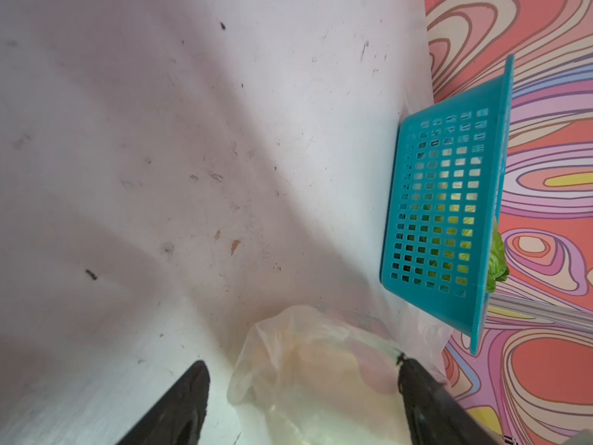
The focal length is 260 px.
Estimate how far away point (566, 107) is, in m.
0.401
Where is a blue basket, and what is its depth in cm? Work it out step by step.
Location: (453, 139)
Endpoints: (391, 191), (499, 205)
Size in the image = sqrt((499 - 391)**2 + (205 - 191)**2) = 109 px
Real size ~ 10.7 cm
Depth = focal length * real size / size in the image = 260 * 10.7 / 109 = 25.5 cm
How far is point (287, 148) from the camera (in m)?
0.161
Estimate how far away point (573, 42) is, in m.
0.345
